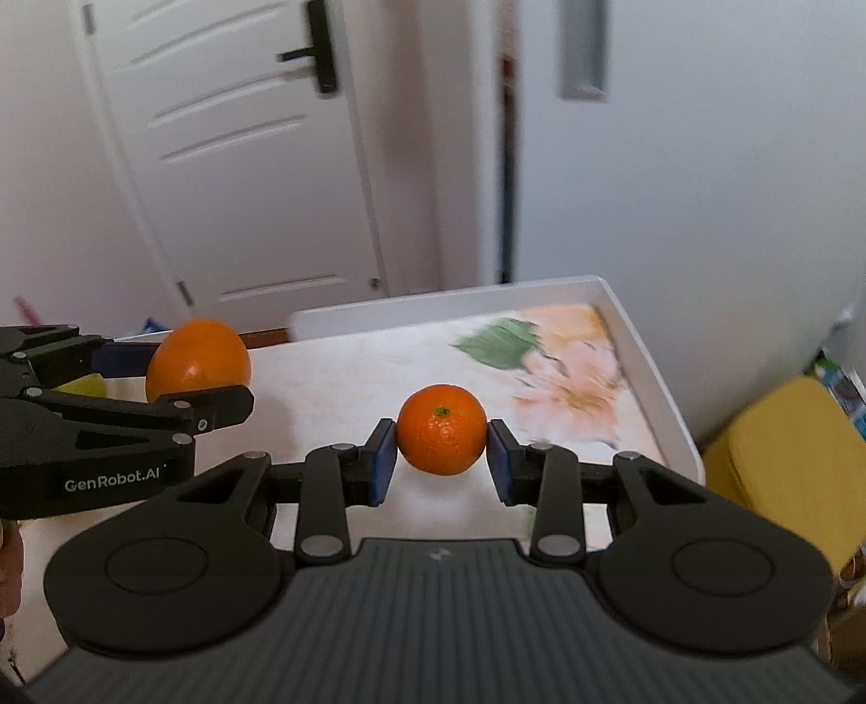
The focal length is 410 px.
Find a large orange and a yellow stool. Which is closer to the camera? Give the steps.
Large orange: pixel (440, 421), depth ≈ 13.0 cm
Yellow stool: pixel (768, 455), depth ≈ 52.7 cm
Compare the depths: 13.0 < 52.7
Answer: large orange
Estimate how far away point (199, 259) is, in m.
1.229
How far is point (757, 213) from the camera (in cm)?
39.3
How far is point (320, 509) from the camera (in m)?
0.068
